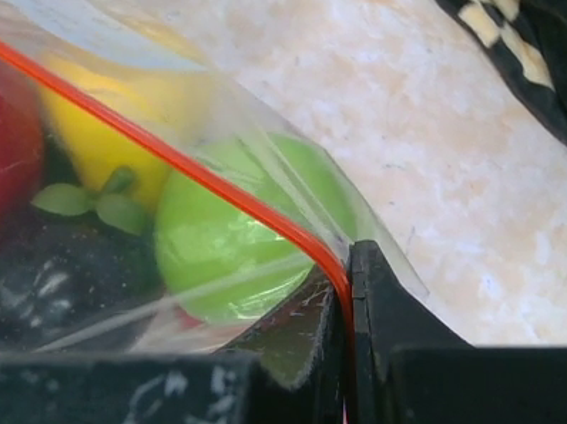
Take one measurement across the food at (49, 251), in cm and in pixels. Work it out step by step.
True span ≈ 4.8 cm
Edges: (29, 203), (82, 329)
Span in pixels = √((82 − 29)² + (329 − 203)²) = 137 px
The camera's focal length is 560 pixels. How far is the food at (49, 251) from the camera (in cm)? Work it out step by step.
Distance = focal length × true span / span in pixels = 560 × 4.8 / 137 = 19.6 cm
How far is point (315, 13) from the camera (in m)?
0.424
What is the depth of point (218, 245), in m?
0.191
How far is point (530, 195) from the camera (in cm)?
43.8
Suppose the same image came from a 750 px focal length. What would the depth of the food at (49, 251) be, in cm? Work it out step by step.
Distance = focal length × true span / span in pixels = 750 × 4.8 / 137 = 26.3 cm
